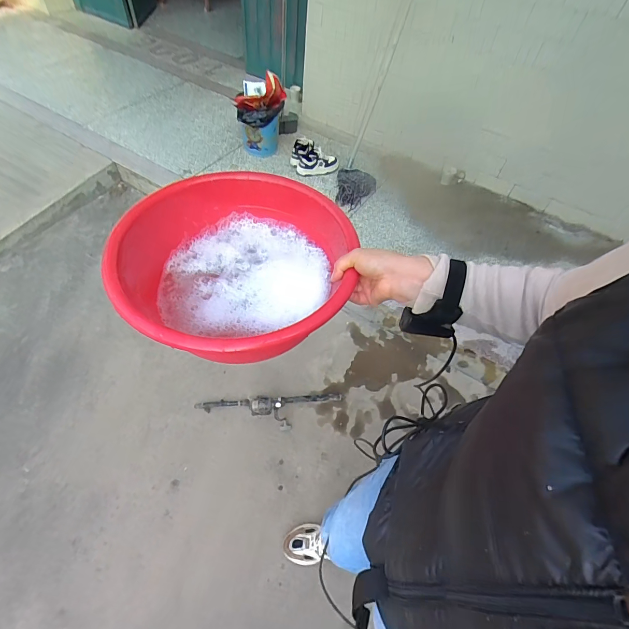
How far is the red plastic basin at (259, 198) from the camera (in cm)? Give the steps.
Opposite edges: (101, 276), (358, 276)
Actual size ≈ 39.5 cm
Size in pixels = 358 − 101 = 257 px
Focal length ≈ 350 px
Depth = focal length × actual size ÷ size in pixels = 350 × 39.5 ÷ 257 = 53.8 cm
